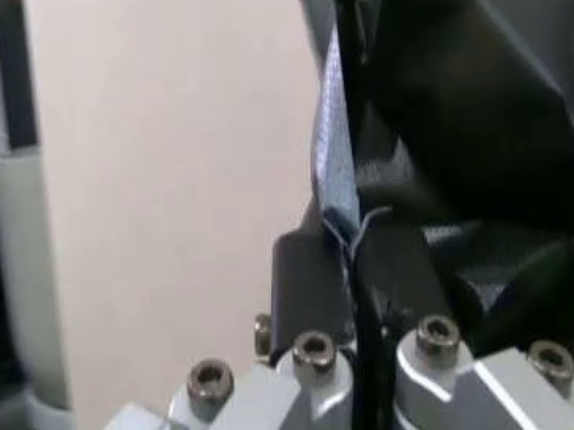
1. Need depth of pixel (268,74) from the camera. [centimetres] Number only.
43.4
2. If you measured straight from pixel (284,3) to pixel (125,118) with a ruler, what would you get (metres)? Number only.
0.210
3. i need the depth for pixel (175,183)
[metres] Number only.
0.508
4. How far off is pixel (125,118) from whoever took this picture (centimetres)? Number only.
53.3
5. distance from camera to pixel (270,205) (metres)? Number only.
0.451
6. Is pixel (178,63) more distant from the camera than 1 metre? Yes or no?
No
